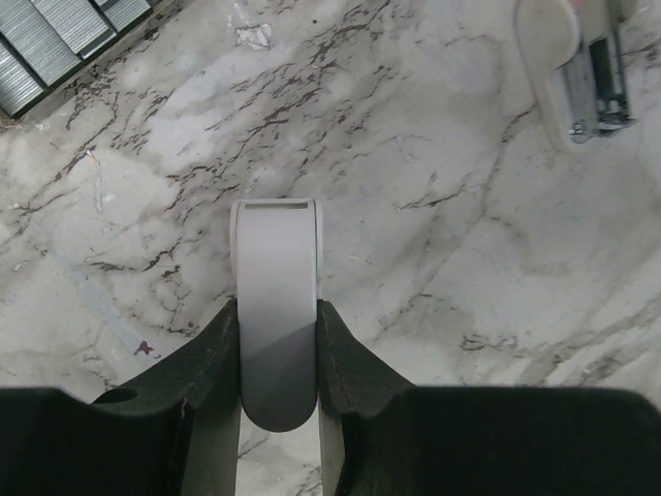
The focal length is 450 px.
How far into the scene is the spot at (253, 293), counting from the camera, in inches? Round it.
It's about 5 in away.
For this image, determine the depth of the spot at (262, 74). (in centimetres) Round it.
Its depth is about 15 cm.
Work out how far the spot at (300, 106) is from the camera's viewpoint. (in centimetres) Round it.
15 cm.
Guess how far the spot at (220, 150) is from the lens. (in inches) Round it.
It's about 6 in away.
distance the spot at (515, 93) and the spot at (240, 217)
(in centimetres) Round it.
Looks like 12 cm.
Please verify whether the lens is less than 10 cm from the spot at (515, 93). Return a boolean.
false
